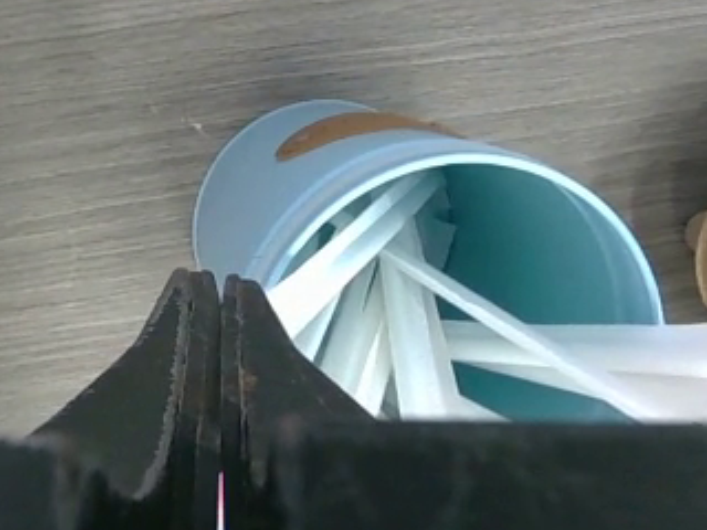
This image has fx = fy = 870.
From this vantage point, how far off is pixel (370,213)?
10.1 in.
Can you tell how far pixel (7,369) is from the camera?
13.4 in.
Checking: how far is pixel (615,299) from my camera right now?
9.0 in.
Which is nearer to the camera, would you say: pixel (330,248) or pixel (699,29)?
Pixel (330,248).
Compute the norm of the vector from pixel (7,369) to pixel (699,29).
12.5 in.
How far away does pixel (166,40) sit from the point where this was shot?
12.7 in.
